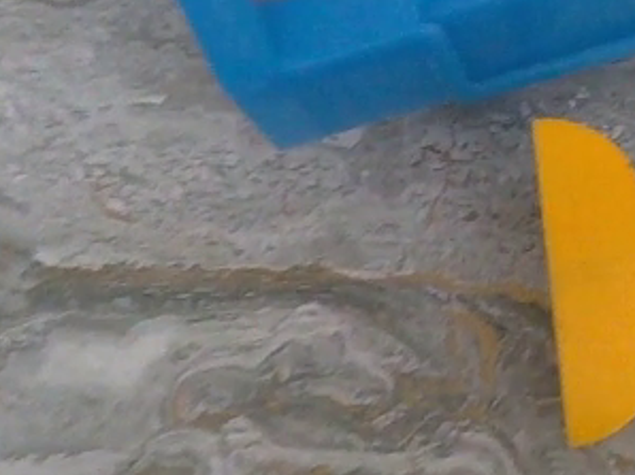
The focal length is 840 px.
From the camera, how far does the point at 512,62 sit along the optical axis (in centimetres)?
16.8

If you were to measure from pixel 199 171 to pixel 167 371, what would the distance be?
0.167 ft

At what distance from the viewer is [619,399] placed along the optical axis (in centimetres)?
14.4

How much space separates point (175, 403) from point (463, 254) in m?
0.077

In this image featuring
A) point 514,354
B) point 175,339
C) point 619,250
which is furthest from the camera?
point 175,339

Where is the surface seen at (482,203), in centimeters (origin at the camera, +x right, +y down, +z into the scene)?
(3.9, -0.8, 19.4)

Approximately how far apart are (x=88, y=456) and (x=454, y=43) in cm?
13.0

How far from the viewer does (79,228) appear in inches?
8.81

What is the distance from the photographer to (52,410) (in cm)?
21.2

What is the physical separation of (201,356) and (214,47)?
0.083m

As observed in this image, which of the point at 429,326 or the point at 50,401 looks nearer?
the point at 429,326

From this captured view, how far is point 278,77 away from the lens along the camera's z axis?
155 mm

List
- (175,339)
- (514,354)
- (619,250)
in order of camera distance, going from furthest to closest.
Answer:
(175,339) → (514,354) → (619,250)

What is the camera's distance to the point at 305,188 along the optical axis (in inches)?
8.20

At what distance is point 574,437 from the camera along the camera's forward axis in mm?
145

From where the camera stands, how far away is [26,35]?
0.804 ft

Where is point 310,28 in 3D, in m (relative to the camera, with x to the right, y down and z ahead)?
(-0.001, -0.037, 0.154)

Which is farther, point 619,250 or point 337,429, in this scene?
point 337,429

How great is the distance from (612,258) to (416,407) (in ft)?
0.194

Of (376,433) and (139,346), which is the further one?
(139,346)

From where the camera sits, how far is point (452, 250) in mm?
193

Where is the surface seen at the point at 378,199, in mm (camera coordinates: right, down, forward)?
(15, -9, 202)

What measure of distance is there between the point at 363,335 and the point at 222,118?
0.068 metres
